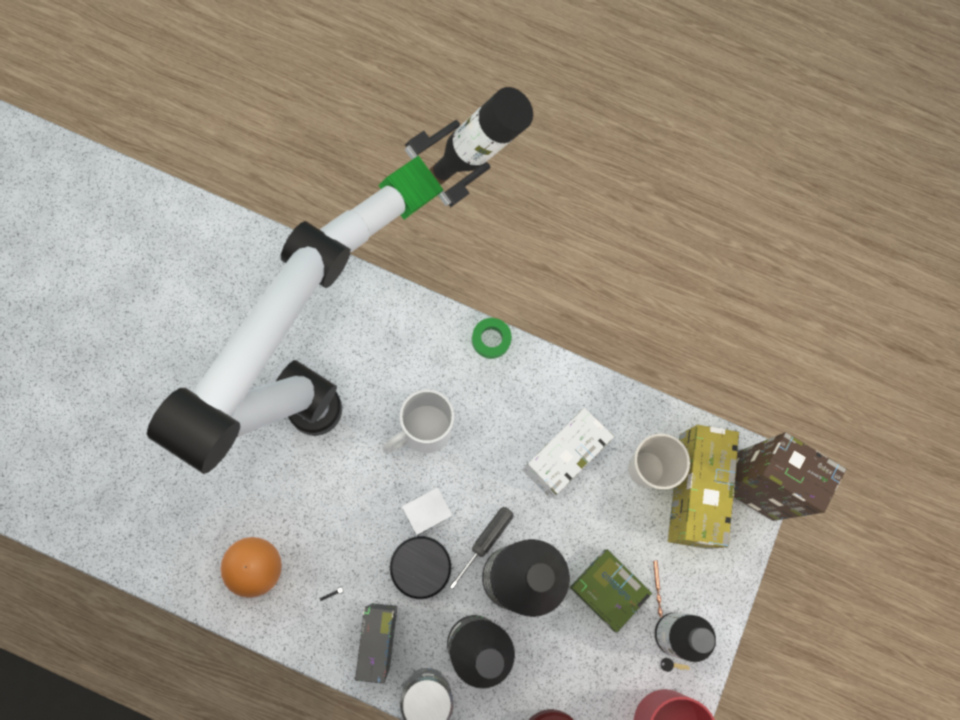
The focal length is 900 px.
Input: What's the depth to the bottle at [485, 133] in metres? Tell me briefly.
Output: Around 1.17m.
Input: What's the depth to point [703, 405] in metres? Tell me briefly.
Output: Around 2.08m.
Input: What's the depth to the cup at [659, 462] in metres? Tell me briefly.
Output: Around 1.31m.
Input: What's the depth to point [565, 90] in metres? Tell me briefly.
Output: Around 2.25m.
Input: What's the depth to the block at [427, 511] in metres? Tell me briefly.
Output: Around 1.25m.
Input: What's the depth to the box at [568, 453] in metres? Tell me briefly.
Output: Around 1.24m.
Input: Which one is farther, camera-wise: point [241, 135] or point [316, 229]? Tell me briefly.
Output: Probably point [241, 135].
